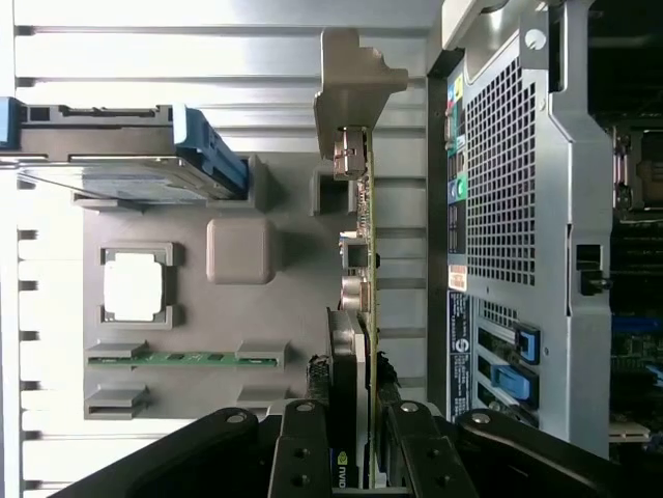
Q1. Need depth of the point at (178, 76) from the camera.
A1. 0.32 meters

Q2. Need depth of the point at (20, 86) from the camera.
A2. 0.32 meters

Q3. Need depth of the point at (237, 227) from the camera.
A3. 0.18 meters

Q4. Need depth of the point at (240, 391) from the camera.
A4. 0.32 meters

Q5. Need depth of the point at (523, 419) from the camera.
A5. 0.19 meters

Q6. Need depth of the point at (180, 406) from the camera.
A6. 0.32 meters

